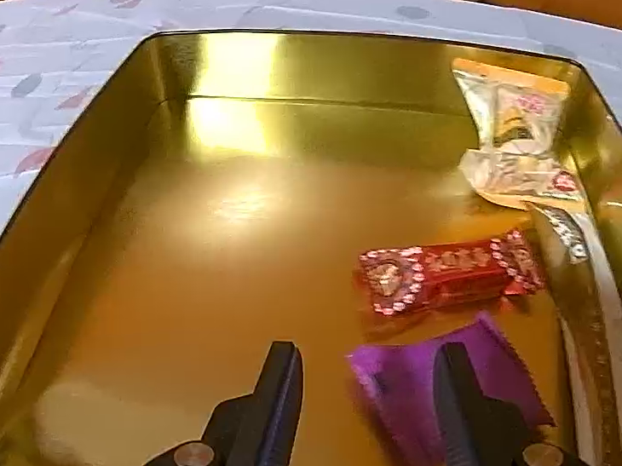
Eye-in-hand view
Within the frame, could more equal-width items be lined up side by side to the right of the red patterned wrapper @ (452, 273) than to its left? No
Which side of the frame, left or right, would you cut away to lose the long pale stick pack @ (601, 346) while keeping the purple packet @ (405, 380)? Right
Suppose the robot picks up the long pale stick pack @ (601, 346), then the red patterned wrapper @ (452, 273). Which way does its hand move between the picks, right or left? Left
